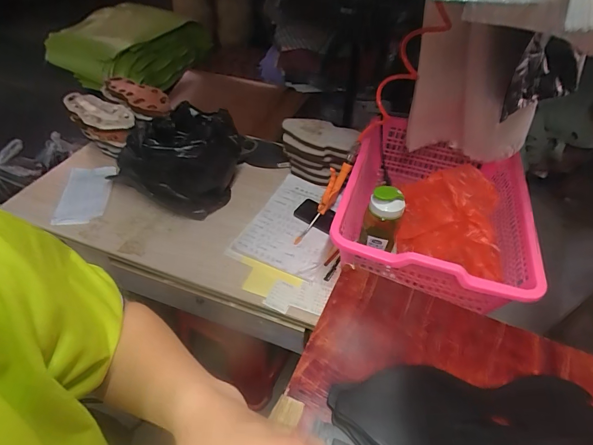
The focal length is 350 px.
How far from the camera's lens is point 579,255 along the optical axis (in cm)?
170.8

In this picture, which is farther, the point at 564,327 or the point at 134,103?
the point at 134,103

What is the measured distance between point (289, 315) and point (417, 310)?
289 mm

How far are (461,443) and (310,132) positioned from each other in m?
0.74

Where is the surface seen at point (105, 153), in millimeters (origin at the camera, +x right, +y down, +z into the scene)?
(-597, -215, 1084)

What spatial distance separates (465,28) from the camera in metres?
0.56

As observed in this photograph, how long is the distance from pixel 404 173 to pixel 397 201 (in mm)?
429

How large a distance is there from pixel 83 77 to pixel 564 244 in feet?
10.14

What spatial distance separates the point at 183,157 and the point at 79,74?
221.4cm

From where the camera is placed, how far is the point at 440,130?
0.77 m

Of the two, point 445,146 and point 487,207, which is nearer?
point 487,207

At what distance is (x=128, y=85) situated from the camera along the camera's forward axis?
113.4cm

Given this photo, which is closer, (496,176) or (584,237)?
(496,176)

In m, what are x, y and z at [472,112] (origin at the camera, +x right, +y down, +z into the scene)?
(0.362, -0.227, 0.716)

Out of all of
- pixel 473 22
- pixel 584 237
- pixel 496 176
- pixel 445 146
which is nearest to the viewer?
pixel 473 22

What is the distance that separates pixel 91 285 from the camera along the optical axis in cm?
29.1

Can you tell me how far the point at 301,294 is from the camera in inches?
29.43

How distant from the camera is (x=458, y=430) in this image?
38.7 centimetres

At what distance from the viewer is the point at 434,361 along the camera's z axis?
45.7 cm

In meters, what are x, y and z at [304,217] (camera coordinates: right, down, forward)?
(0.019, -0.014, 0.886)

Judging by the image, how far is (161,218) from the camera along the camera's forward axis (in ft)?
2.92

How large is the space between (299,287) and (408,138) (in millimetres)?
420

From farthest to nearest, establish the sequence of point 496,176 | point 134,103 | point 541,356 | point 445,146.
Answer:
1. point 134,103
2. point 445,146
3. point 496,176
4. point 541,356
